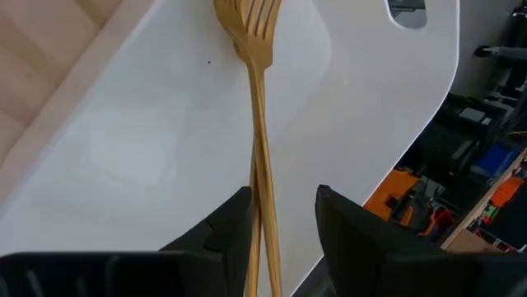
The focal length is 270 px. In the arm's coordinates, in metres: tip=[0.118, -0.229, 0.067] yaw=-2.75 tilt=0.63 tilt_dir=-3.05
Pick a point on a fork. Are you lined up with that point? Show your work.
Fork: at (248, 16)
Going straight down, the gripper lands at: (267, 178)
Gap right in the image ≈ 0.015 m (measured in the arm's xy plane; from this camera angle, the point appears left of the landing spot)
Gap up in the image ≈ 0.062 m
Image right, in the arm's axes = (cos(yaw), sin(yaw)) = (cos(-2.75), sin(-2.75)) = (-0.924, -0.382)
Image up, in the arm's axes = (-sin(yaw), cos(yaw)) = (0.382, -0.924)
Move = gap right * image right + gap up * image up = 0.015 * (-0.924, -0.382) + 0.062 * (0.382, -0.924) = (0.010, -0.063) m
New position = tip + move = (0.118, -0.229) + (0.010, -0.063) = (0.128, -0.292) m
Distance to move = sqrt(0.010^2 + (-0.063)^2) = 0.064 m
Lined up (within 0.02 m)? 0.064 >= 0.02, so no
